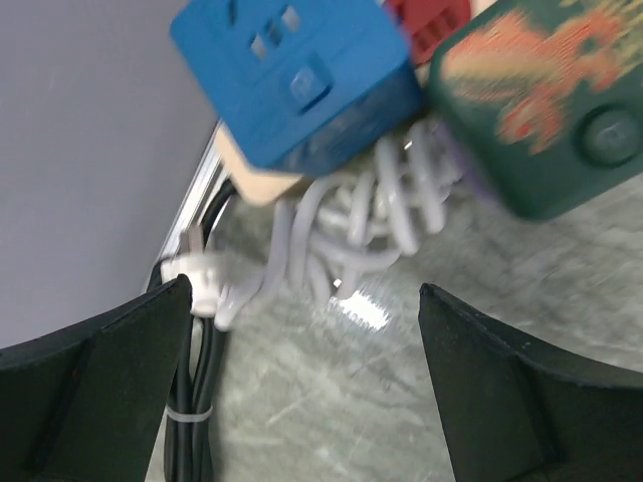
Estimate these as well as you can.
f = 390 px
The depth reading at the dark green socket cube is 10 cm.
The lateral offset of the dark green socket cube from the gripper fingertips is 6 cm to the right.
